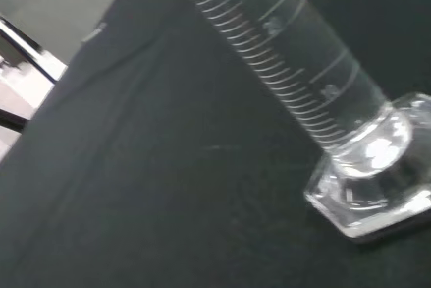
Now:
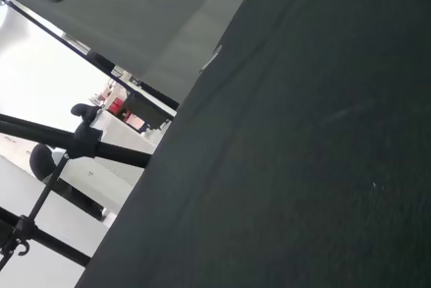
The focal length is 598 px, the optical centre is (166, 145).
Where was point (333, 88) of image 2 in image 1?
[204, 123]
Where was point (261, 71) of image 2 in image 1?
[143, 75]
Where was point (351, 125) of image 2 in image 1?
[215, 164]
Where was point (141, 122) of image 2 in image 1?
out of view
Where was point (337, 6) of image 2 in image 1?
[214, 39]
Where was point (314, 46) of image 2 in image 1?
[192, 72]
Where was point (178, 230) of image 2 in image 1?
[57, 213]
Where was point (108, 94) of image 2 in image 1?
out of view
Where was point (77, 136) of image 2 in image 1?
out of view
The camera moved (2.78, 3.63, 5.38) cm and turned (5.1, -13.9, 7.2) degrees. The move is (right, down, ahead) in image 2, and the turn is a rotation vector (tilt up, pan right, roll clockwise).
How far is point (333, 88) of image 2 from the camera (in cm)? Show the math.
In image 1: (204, 123)
Lens distortion: small
Without the rotation = (204, 123) rotated by (-5.1, 13.9, -7.2) degrees = (355, 162)
Parallax in y = 162 − 88 = 74 px
Pixels from centre = 162 − 145 = 17 px
Depth = (focal length × move down − pixels from centre × move ahead) / parallax = (598 × 3.63 − 17 × 5.38) / 74 = (2170.74 − 91.46) / 74 = 2079.28 / 74 = 28.1 cm
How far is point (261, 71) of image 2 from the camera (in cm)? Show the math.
In image 1: (143, 75)
Lens distortion: small
Without the rotation = (143, 75) rotated by (-5.1, 13.9, -7.2) degrees = (284, 122)
Parallax in y = 122 − 71 = 51 px
Pixels from centre = 122 − 145 = -23 px
Depth = (focal length × move down − pixels from centre × move ahead) / parallax = (598 × 3.63 − (-23) × 5.38) / 51 = (2170.74 − (-123.74)) / 51 = 2294.48 / 51 = 45.0 cm
